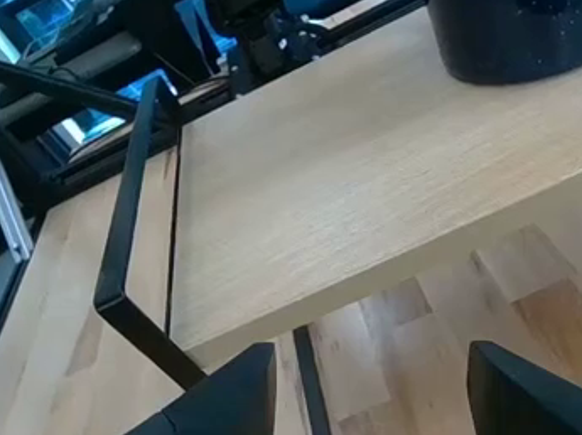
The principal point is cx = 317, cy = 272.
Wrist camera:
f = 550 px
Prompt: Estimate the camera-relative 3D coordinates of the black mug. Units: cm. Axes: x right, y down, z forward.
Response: (7.7, -9.7, 20.9)

